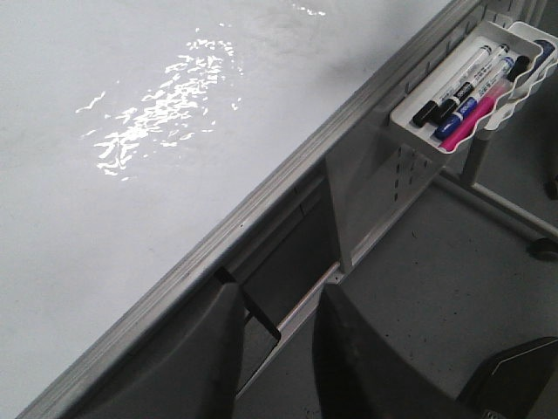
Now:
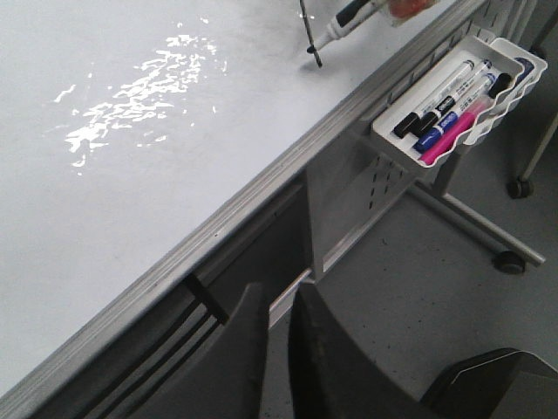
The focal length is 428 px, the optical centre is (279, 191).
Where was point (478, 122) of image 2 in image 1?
[498, 106]
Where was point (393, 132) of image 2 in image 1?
[412, 121]
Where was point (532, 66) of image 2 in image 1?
[552, 47]
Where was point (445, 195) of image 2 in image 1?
[474, 184]
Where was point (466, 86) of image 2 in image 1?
[483, 72]
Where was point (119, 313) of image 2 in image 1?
[155, 301]
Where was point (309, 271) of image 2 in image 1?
[338, 264]
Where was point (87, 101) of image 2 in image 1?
[117, 106]
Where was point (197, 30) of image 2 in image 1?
[213, 33]
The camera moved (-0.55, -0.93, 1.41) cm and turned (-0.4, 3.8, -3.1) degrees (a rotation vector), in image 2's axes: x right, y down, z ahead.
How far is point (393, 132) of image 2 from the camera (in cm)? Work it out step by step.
Match in image 1: (412, 121)
Lens distortion: small
Without the rotation = (412, 121) rotated by (0.4, -3.8, 3.1) degrees = (385, 126)
Shift in x = 385 - 393 = -8 px, too small to triangulate
Estimated depth: about 50.6 cm
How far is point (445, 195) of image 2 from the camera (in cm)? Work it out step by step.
Match in image 1: (474, 184)
Lens distortion: small
Without the rotation = (474, 184) rotated by (0.4, -3.8, 3.1) degrees = (441, 191)
Shift in x = 441 - 445 = -4 px, too small to triangulate
Estimated depth: about 110.5 cm
